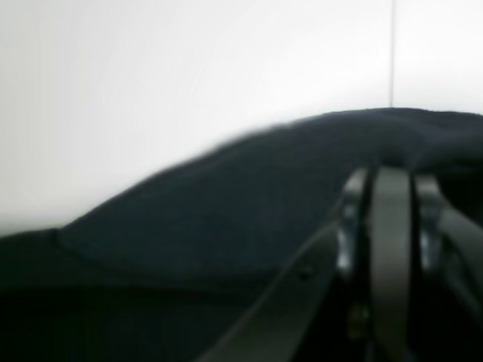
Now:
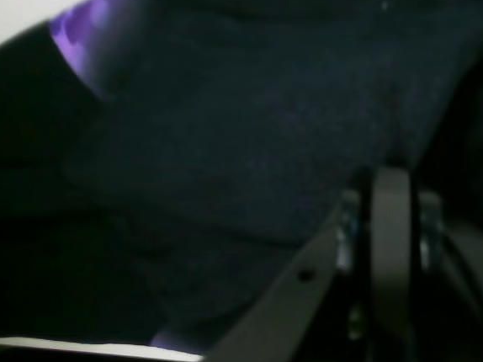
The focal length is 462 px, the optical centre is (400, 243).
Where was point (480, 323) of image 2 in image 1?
on the gripper
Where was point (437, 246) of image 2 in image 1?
on the gripper
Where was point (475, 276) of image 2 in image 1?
on the gripper
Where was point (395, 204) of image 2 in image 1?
on the gripper
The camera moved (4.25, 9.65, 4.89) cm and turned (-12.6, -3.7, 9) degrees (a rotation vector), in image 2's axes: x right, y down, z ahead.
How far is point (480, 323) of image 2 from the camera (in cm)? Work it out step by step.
Match in image 1: it moves with the camera, so can't triangulate
Estimated depth ~ 7.8 cm
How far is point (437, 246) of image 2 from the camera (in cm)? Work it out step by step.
Match in image 1: it moves with the camera, so can't triangulate
Estimated depth ~ 9.5 cm
